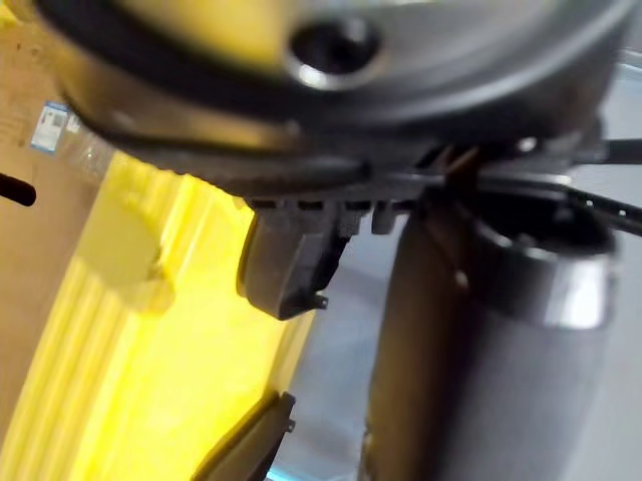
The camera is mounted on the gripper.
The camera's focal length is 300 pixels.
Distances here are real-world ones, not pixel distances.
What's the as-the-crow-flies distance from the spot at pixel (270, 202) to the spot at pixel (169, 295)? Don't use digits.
One hundred seven millimetres.

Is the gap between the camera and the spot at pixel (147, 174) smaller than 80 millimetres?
No.

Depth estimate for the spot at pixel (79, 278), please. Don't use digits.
One hundred forty-five millimetres.

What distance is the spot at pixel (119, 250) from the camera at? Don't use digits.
One hundred forty-two millimetres.

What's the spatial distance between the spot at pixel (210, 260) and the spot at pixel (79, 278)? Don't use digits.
Sixty-two millimetres.

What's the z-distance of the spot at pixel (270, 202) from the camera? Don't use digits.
Eighty-seven millimetres.

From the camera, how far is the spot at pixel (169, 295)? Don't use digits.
One hundred sixty millimetres.

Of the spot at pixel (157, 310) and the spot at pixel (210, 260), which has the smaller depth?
The spot at pixel (157, 310).

